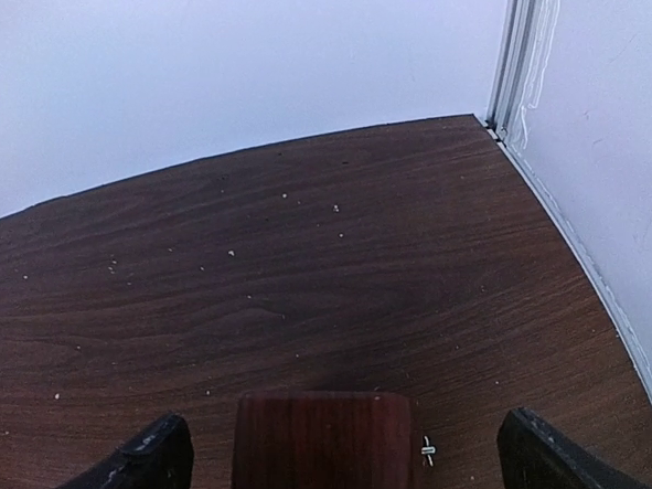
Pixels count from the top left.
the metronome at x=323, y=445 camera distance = 2.7 inches
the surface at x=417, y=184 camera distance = 15.3 inches
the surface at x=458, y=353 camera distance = 10.7 inches
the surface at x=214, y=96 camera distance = 15.7 inches
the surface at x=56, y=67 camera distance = 12.6 inches
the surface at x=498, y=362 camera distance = 10.3 inches
